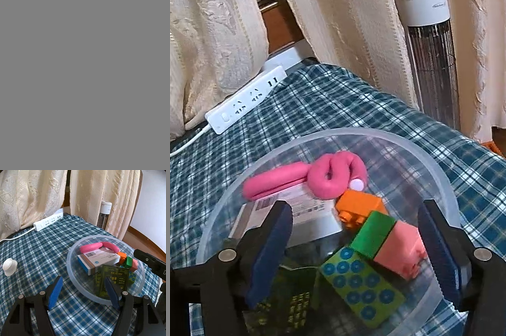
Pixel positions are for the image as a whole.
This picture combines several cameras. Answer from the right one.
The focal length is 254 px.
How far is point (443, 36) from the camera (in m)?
0.534
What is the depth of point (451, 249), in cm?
7.8
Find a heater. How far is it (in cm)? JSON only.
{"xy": [429, 47], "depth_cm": 54.9}
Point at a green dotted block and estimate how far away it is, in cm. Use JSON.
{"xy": [359, 281], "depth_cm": 14.9}
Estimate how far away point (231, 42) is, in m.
0.372
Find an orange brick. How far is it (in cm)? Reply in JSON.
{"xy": [359, 207], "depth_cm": 17.9}
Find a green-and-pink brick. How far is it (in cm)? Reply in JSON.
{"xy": [392, 242], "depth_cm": 14.8}
